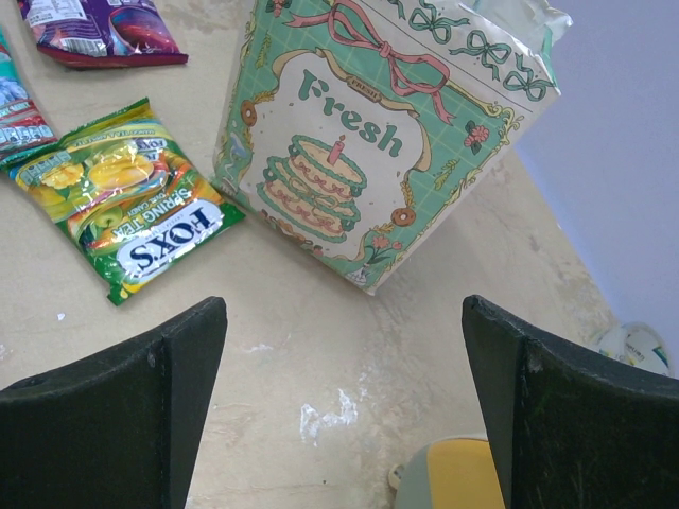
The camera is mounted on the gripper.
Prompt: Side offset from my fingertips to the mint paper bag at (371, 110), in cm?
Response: The left/right gap between the gripper fingers and the mint paper bag at (371, 110) measures 1.9 cm right.

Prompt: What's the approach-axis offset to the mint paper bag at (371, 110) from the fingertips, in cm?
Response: The axial distance from the jaws to the mint paper bag at (371, 110) is 17.7 cm.

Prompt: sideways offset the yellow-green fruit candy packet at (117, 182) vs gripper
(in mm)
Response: Seen from the wrist camera, the yellow-green fruit candy packet at (117, 182) is offset from the fingertips by 199 mm left.

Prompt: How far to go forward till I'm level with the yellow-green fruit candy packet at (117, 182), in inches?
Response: Counting only the direction the gripper points, the yellow-green fruit candy packet at (117, 182) is ahead of the jaw tips by 7.8 in.

